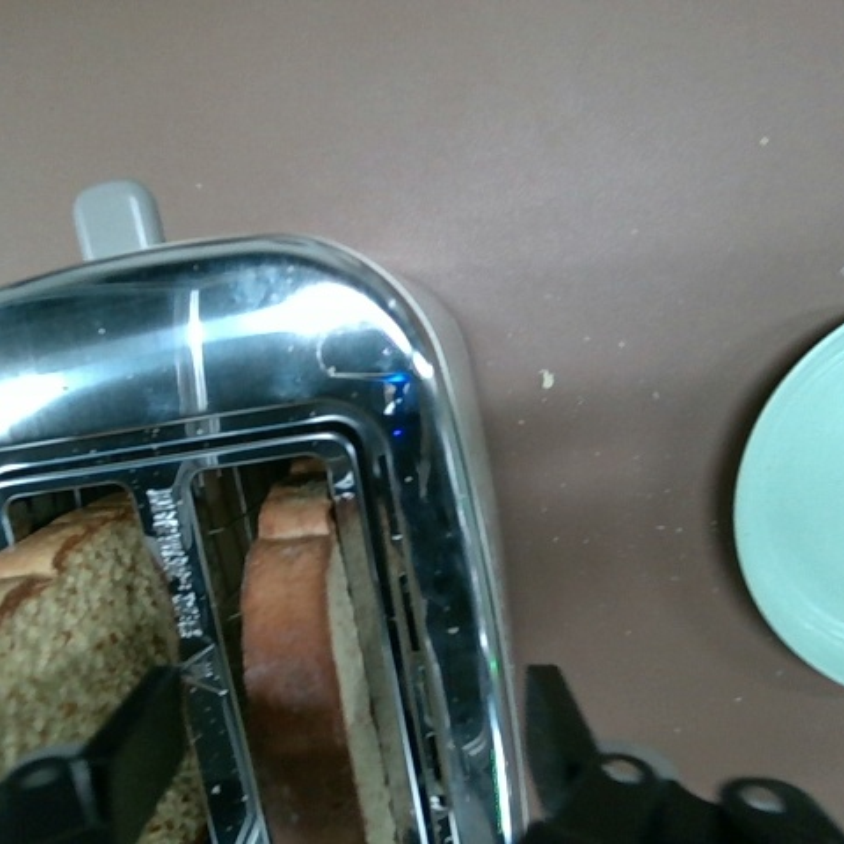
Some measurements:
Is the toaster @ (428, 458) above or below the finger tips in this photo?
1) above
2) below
1) above
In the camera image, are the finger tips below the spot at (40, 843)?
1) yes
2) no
2) no
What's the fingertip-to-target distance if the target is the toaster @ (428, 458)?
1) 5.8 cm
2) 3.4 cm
1) 5.8 cm
